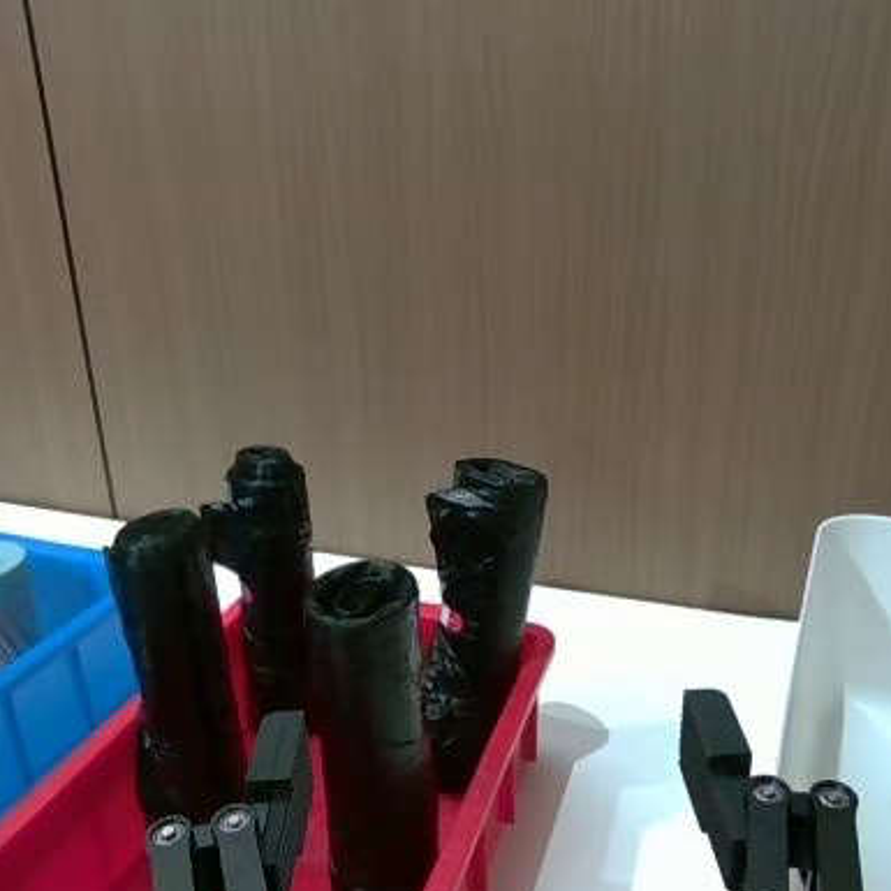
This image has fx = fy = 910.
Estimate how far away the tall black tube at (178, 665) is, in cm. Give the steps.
Real span ≈ 3.7 cm
Edges: (135, 672), (227, 659)
Apparent span = √((227 − 135)² + (672 − 659)²) = 93 px
Distance from the camera = focal length × real span / apparent span = 910 × 3.7 / 93 = 36.2 cm
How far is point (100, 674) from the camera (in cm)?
50.6
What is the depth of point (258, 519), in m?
0.448
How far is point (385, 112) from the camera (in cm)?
57.4
